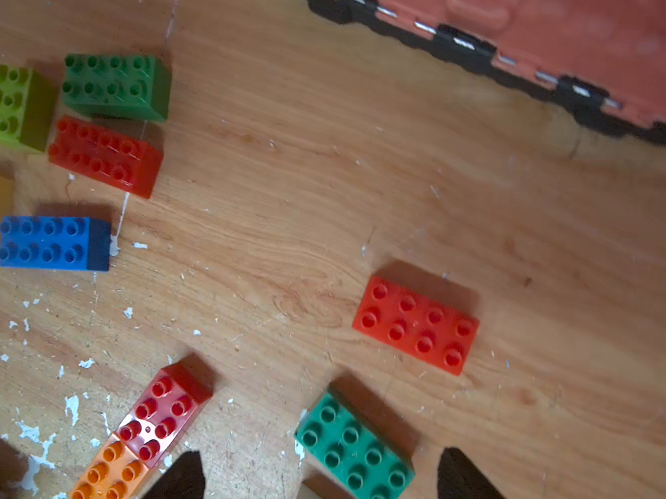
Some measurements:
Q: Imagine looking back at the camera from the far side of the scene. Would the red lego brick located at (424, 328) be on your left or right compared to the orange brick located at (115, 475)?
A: left
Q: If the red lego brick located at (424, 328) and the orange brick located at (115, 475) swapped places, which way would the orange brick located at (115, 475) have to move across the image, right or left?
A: right
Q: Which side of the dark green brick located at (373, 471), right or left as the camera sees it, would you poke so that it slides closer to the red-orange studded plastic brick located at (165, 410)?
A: right
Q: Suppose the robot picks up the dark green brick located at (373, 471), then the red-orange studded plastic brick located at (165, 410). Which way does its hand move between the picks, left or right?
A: left
